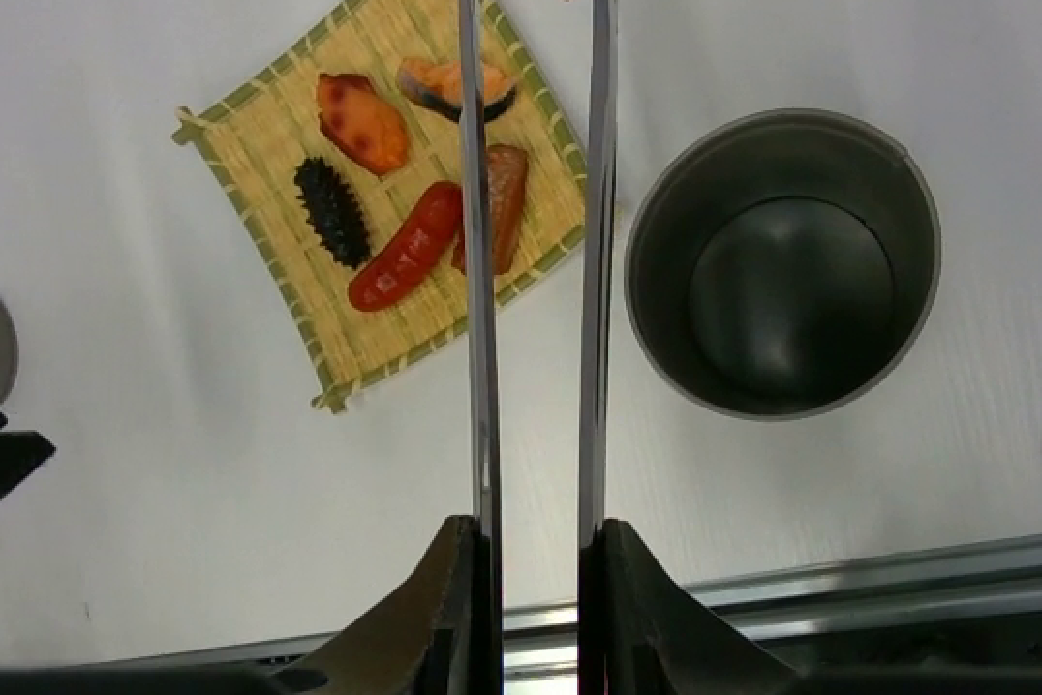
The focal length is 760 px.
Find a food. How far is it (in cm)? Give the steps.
Position in the image: (359, 120)
Opposite edges: (336, 144), (382, 100)
Apparent span = √((382 − 336)² + (144 − 100)²) = 64 px
True span ≈ 3.7 cm
Distance from the camera = focal length × true span / apparent span = 760 × 3.7 / 64 = 43.9 cm
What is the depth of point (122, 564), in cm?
57.0
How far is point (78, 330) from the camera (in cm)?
55.9
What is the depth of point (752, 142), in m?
0.274
